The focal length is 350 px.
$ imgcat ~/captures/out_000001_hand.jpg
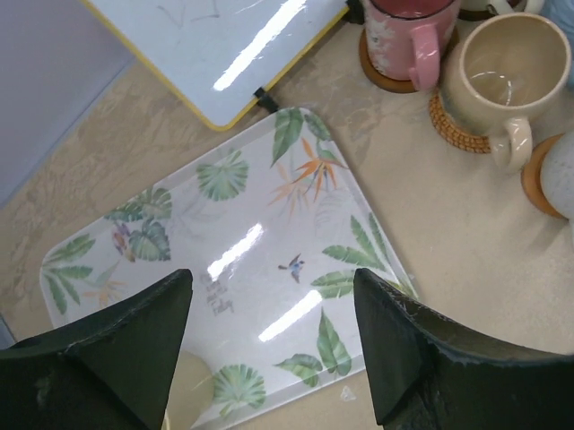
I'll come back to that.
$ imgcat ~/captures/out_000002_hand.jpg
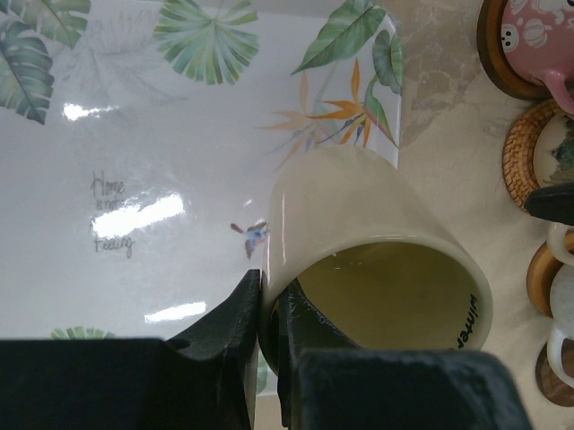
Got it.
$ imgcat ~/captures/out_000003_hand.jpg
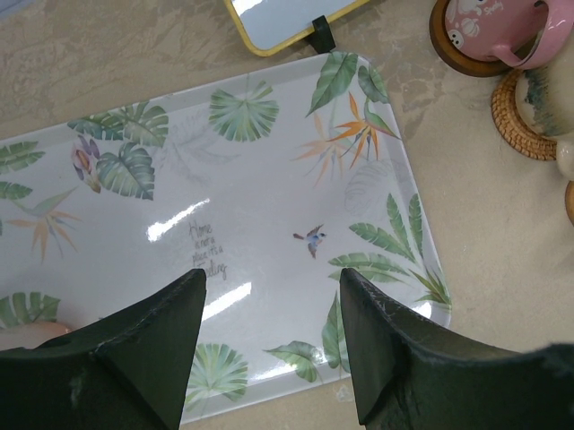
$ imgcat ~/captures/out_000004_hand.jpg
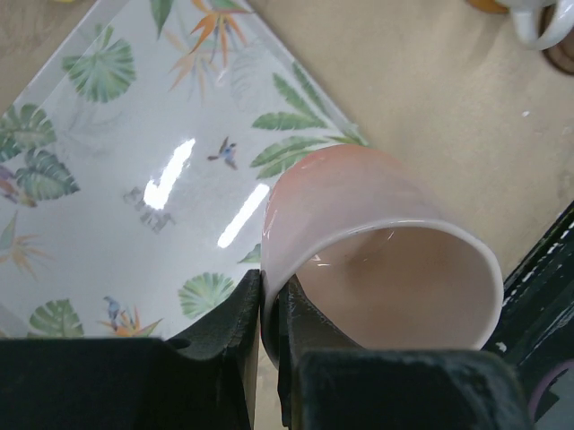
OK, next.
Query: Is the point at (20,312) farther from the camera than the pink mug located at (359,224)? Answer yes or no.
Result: Yes.
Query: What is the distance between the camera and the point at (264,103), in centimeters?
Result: Maybe 34.0 cm.
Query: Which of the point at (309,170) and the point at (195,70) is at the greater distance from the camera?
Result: My answer is the point at (195,70).
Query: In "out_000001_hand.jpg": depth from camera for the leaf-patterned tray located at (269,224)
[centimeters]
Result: Its depth is about 42.3 cm.
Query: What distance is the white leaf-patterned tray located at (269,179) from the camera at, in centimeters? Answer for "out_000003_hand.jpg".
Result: Approximately 35.0 cm.
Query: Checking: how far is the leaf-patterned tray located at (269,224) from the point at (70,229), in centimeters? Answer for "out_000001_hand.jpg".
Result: Just about 30.5 cm.
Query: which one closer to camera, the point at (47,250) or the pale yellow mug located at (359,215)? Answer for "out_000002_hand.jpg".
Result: The pale yellow mug located at (359,215) sits closer.
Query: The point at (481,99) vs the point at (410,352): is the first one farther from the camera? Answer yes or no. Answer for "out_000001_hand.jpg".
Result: Yes.
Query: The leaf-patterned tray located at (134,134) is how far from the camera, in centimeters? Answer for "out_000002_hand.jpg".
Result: Roughly 24.6 cm from the viewpoint.
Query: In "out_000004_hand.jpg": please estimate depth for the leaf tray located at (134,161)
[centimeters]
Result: Roughly 35.8 cm from the viewpoint.
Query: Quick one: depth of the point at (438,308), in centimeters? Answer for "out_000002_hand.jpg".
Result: Close to 14.0 cm.
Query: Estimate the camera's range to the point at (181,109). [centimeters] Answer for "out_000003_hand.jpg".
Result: That's 35.7 cm.
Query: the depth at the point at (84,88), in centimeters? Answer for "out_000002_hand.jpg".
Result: Roughly 23.6 cm.
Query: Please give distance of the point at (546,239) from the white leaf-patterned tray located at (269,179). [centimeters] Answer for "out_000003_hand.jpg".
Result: Looks like 28.7 cm.
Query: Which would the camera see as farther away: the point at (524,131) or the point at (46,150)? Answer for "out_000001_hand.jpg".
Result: The point at (46,150), I'd say.
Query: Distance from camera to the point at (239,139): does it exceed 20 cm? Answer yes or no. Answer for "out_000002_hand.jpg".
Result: Yes.
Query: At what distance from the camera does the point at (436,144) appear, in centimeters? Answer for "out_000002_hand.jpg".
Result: About 29.1 cm.
